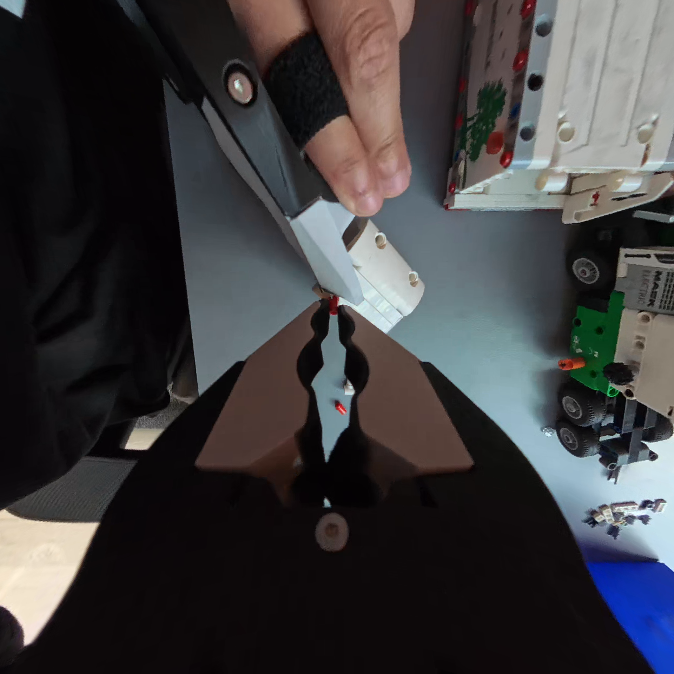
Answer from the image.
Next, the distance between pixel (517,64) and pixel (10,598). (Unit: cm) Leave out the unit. 252.9
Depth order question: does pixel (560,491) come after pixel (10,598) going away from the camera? nope
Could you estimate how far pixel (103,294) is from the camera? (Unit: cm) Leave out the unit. 22.6
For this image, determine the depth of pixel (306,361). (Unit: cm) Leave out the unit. 9.9
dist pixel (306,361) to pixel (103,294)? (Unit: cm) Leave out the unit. 22.2
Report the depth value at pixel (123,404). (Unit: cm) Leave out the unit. 31.0
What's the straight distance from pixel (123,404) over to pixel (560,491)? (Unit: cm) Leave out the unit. 46.3
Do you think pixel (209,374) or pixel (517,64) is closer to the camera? pixel (517,64)
